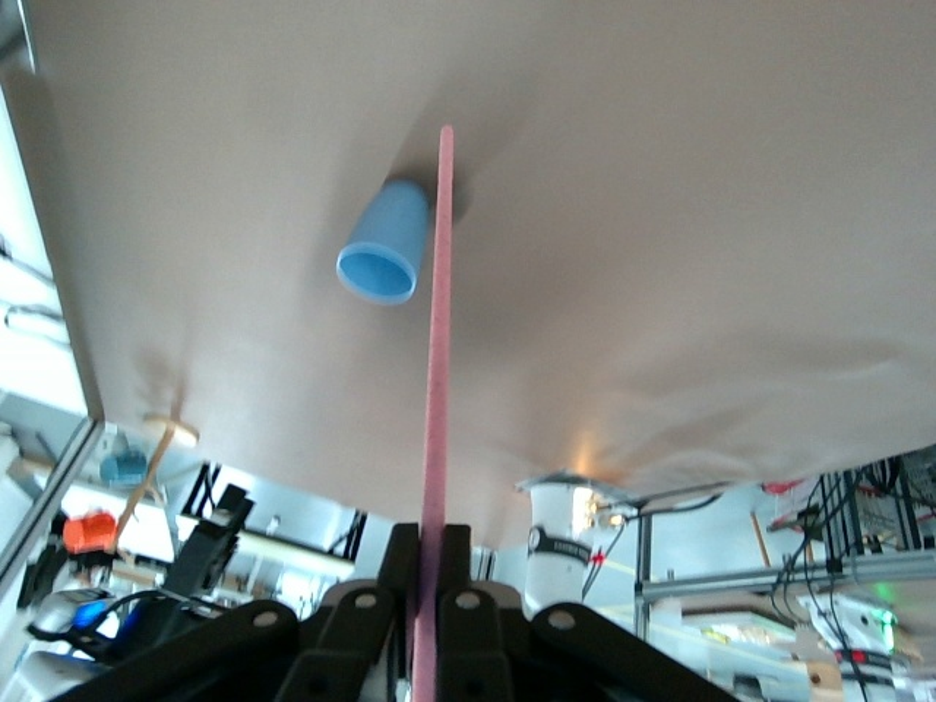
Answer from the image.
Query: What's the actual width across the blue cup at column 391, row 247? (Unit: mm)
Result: 68mm
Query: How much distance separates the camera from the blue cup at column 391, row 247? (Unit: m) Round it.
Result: 0.53m
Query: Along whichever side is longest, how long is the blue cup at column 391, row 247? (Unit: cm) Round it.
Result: 13cm
